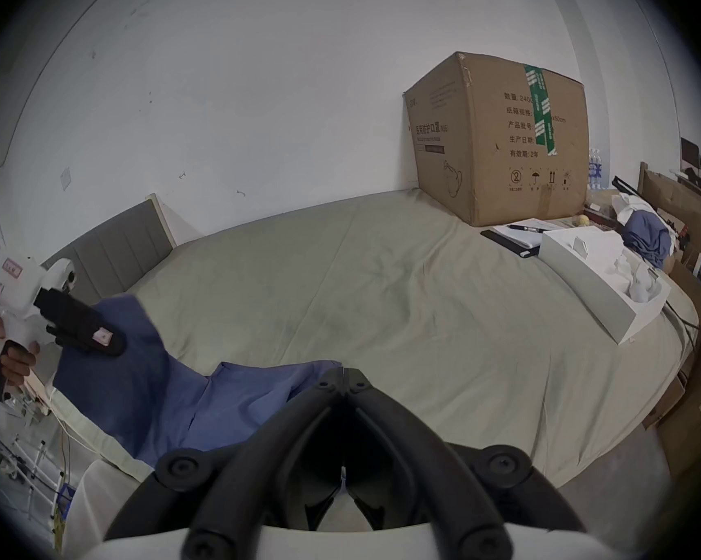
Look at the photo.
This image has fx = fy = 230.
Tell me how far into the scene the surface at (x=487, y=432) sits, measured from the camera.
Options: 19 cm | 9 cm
19 cm
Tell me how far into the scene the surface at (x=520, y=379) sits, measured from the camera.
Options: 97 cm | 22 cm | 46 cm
22 cm
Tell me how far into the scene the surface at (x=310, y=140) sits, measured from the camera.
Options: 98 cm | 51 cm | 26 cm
98 cm
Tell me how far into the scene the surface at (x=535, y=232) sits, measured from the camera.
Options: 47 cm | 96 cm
47 cm
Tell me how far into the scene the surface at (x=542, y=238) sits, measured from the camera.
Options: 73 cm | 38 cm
38 cm
